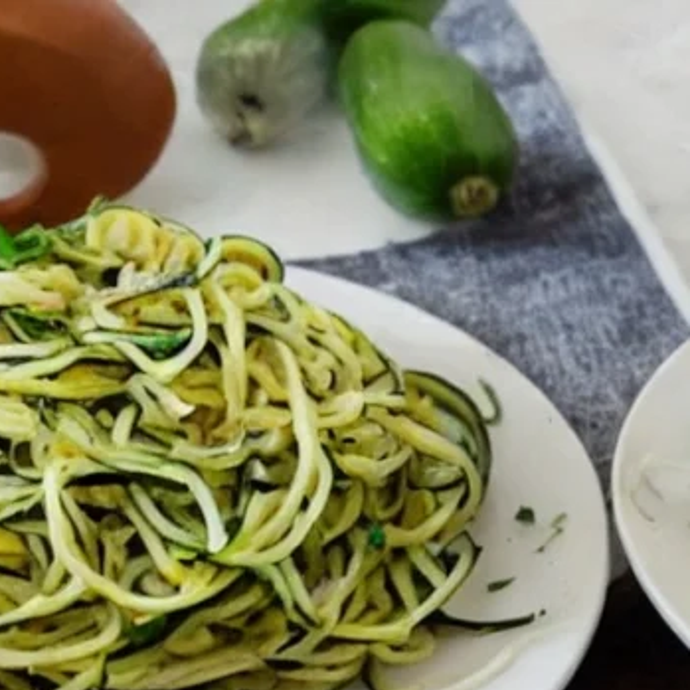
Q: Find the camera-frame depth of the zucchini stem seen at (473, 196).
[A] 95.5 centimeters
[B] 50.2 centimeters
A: A
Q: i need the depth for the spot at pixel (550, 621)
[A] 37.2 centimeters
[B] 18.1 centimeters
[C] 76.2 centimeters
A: C
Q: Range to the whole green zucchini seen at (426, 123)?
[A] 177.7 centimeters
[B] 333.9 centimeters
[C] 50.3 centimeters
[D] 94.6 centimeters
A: D
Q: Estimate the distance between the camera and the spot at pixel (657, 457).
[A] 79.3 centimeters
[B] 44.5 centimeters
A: A
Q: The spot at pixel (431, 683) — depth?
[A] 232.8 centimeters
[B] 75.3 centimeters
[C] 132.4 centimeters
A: B
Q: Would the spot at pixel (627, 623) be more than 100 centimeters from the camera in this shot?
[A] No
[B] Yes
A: A
